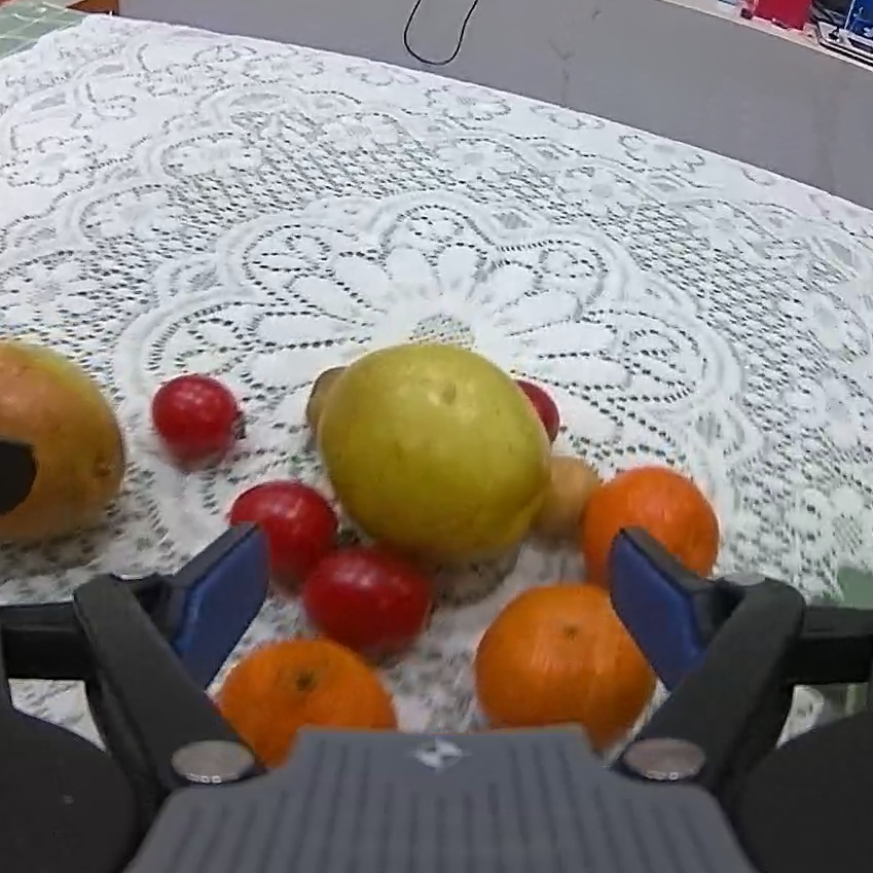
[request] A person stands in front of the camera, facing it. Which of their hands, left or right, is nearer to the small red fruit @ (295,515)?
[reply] Right
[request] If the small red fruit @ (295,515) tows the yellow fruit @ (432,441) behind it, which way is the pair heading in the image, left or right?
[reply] Left
